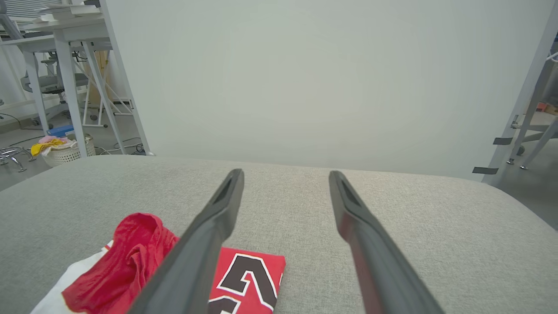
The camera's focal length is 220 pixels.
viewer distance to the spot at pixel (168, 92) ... 29.3 in.
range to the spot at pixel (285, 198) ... 14.4 in.
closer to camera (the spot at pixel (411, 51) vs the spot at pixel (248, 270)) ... The spot at pixel (248, 270).
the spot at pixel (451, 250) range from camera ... 10.4 in.
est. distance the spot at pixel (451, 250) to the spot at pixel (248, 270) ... 10.0 in.
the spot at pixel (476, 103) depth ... 21.0 in.
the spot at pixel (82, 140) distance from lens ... 44.8 in.
